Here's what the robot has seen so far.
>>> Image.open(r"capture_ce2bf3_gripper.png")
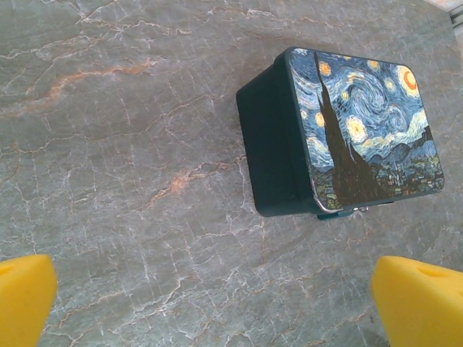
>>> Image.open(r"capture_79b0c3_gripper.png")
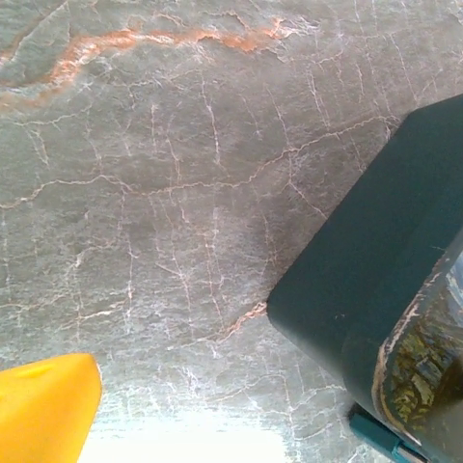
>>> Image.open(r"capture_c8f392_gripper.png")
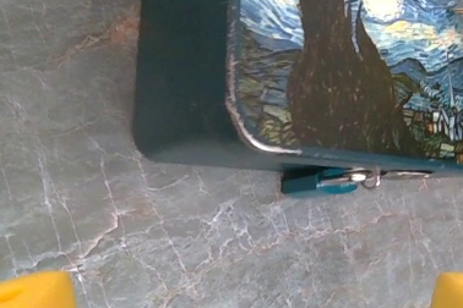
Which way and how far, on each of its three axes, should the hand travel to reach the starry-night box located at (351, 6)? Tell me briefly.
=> Looks like 3.1 cm right, 3.6 cm up and 8.7 cm forward.
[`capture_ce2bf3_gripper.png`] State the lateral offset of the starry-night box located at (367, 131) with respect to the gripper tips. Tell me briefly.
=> My estimate is 12.7 cm right.
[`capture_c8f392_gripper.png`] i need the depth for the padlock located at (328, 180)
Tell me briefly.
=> Its depth is about 19.5 cm.
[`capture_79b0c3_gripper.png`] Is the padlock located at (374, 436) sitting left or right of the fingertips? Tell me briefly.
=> Looks like right.
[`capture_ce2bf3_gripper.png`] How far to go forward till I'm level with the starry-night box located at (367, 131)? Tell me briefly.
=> The starry-night box located at (367, 131) is 17.6 cm ahead.
